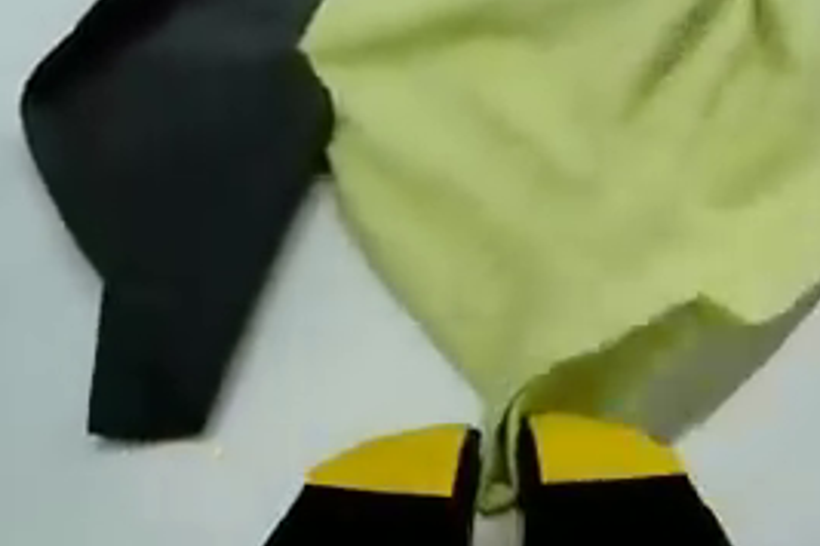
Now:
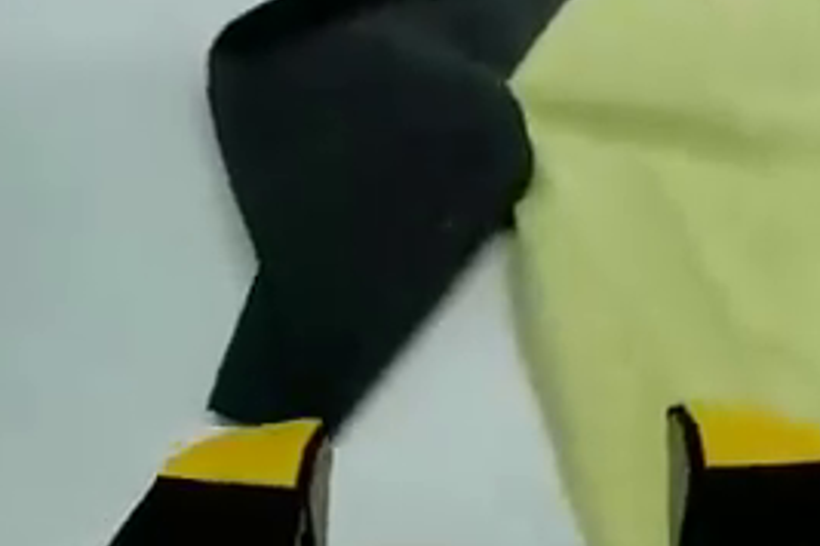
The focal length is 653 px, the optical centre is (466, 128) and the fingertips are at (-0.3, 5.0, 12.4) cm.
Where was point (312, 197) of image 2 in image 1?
[135, 208]
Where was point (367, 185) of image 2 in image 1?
[182, 181]
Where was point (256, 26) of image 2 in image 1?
[56, 67]
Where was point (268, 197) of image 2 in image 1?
[99, 222]
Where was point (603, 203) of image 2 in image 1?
[418, 124]
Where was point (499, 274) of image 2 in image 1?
[330, 216]
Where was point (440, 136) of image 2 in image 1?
[243, 112]
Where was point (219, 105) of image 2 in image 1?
[39, 152]
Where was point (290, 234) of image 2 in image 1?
[125, 248]
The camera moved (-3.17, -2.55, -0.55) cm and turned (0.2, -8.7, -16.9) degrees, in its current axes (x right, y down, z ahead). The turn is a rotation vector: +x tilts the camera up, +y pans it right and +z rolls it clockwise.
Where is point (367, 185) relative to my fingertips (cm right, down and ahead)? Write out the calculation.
In image 1: (182, 181)
Lens distortion: too large to triangulate
Depth by eye ~ 22.8 cm
Right of the camera = (x - centre x) * depth / focal length = (367 - 466) * 22.8 / 653 = -3.5 cm
Down from the camera = (y - centre y) * depth / focal length = (185 - 128) * 22.8 / 653 = 2.0 cm
From the fingertips = (right, down, depth) - fingertips = (-3.5, 2.0, 22.8) - (-0.3, 5.0, 12.4) = (-3.2, -3.0, 10.4) cm
Is that point where the fingertips would close? no
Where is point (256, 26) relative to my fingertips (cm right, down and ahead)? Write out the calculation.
In image 1: (56, 67)
Lens distortion: too large to triangulate
Depth by eye ~ 27.3 cm
Right of the camera ~ -9.2 cm
Down from the camera ~ -4.5 cm
From the fingertips = (right, down, depth) - fingertips = (-9.2, -4.5, 27.3) - (-0.3, 5.0, 12.4) = (-8.9, -9.5, 14.9) cm
Is that point where the fingertips would close? no
